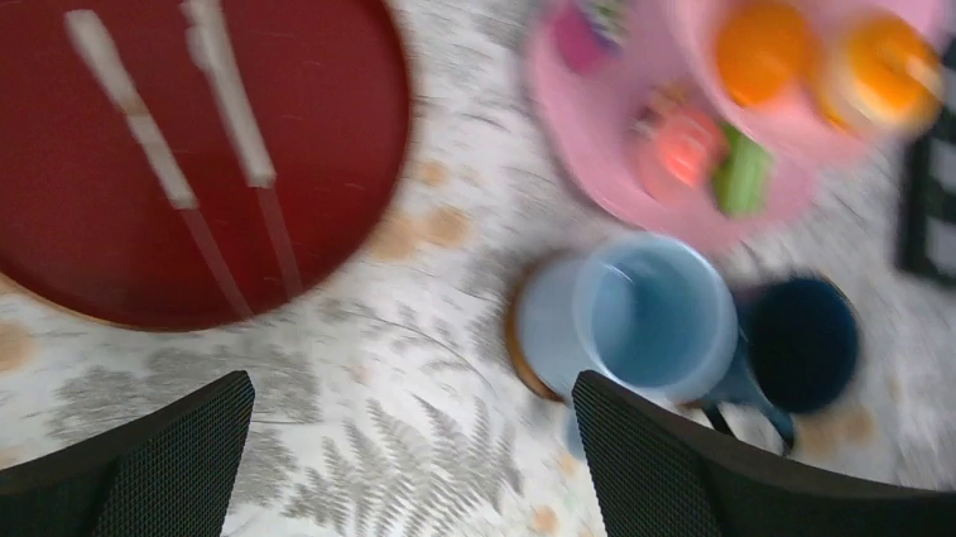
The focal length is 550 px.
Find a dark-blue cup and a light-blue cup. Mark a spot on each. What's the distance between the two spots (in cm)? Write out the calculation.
Dark-blue cup: at (793, 365), depth: about 36.0 cm
Light-blue cup: at (627, 310), depth: about 37.7 cm
Gap in the image plane: about 11.3 cm
Depth gap = 37.7 - 36.0 = 1.7 cm
Total distance = sqrt(gap in the image plane^2 + depth gap^2) = sqrt(11.3^2 + 1.7^2) = 11.4 cm
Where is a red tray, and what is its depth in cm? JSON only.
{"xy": [32, 169], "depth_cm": 32.4}
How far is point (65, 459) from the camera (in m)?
0.086
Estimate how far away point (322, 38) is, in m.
0.371
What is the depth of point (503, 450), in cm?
36.8
